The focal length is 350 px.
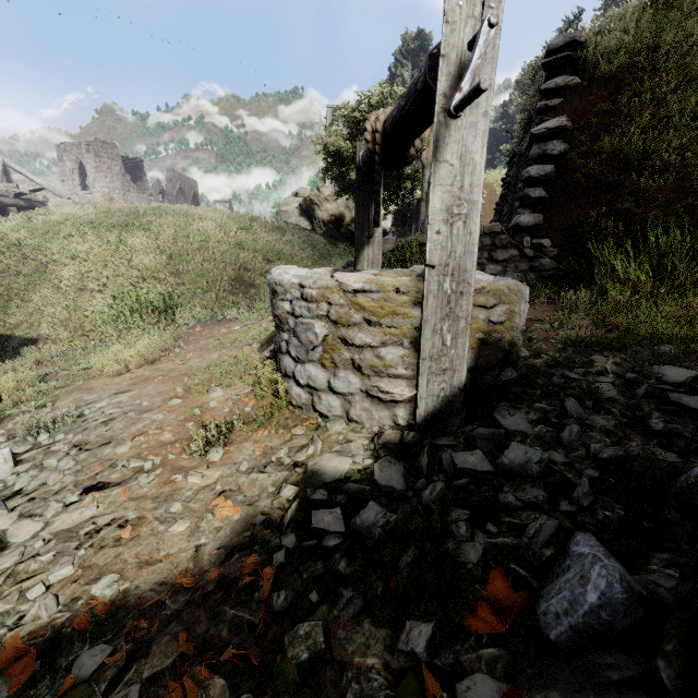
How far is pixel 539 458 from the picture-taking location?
1.61 metres

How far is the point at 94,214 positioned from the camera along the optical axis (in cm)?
902

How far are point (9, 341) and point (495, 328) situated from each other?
973 centimetres

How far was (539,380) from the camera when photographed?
2359 millimetres

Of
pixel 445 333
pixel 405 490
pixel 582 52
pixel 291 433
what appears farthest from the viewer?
pixel 582 52

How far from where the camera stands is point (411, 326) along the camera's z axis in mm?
1967

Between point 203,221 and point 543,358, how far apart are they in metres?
9.87

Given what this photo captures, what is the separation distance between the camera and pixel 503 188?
40.2 feet

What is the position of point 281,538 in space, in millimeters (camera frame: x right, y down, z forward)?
(-287, 809, 1492)

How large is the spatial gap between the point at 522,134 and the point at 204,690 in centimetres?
955

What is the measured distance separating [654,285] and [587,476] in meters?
3.18

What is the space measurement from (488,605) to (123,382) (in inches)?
156

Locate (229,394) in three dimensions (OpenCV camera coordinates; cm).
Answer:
(-101, 38, 296)

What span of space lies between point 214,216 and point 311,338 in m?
9.73

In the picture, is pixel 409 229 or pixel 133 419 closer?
pixel 133 419

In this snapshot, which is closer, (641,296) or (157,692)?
(157,692)

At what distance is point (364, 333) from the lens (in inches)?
79.0

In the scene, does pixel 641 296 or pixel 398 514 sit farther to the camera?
pixel 641 296

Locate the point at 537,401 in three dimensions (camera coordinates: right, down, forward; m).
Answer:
(1.16, 0.33, 2.15)

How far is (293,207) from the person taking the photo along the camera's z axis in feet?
94.4

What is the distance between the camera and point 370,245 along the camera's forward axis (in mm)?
3787

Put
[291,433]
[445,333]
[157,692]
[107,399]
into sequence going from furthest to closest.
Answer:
1. [107,399]
2. [291,433]
3. [445,333]
4. [157,692]

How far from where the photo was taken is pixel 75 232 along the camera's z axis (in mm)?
8883
